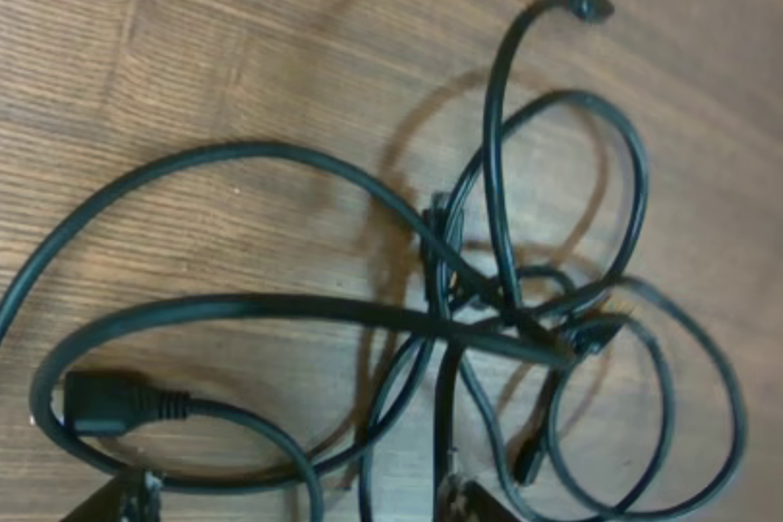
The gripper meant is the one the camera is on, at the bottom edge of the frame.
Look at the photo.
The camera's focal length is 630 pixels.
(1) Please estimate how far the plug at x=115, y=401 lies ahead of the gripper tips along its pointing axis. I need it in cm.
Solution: Around 9.8 centimeters to go.
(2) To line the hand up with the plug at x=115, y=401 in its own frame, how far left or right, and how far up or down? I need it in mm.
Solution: Shift 63 millimeters to the left and 55 millimeters down.
